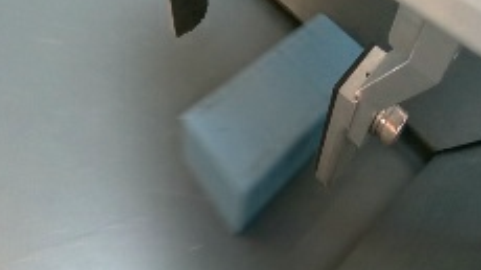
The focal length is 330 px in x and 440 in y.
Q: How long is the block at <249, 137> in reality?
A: 10.1 centimetres
